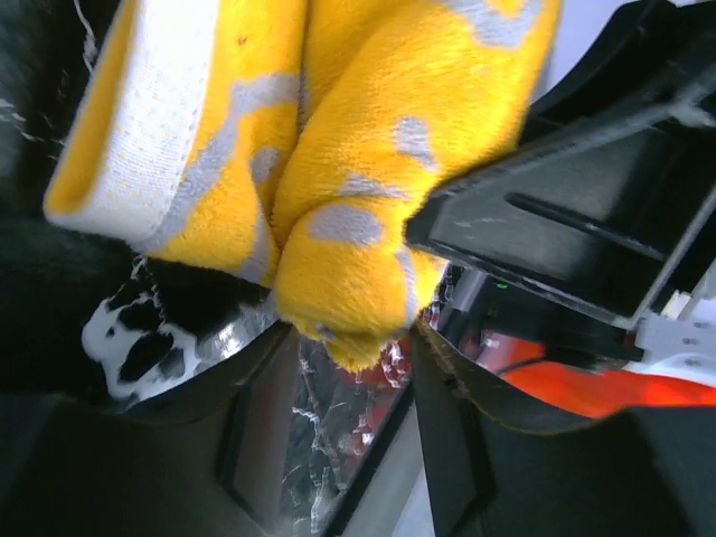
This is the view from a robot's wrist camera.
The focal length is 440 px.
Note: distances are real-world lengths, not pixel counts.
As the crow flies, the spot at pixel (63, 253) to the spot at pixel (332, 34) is 8.6 cm.
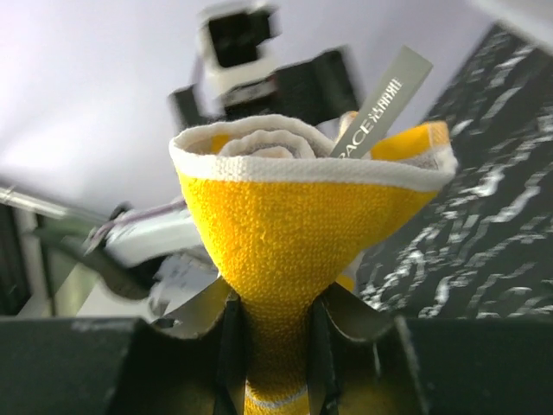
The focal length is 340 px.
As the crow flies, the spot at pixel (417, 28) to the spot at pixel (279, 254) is 59.3 cm.
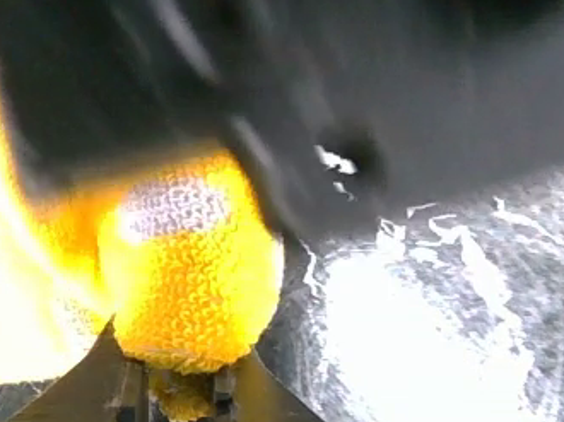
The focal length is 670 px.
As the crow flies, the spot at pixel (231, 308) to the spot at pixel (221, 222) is 1.4 cm.
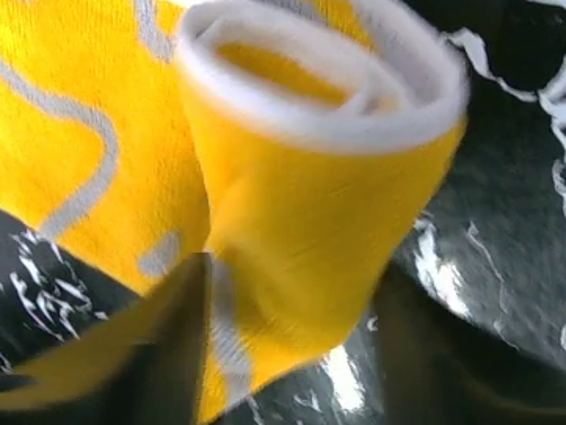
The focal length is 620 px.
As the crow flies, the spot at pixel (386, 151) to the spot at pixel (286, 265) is 3.4 cm.
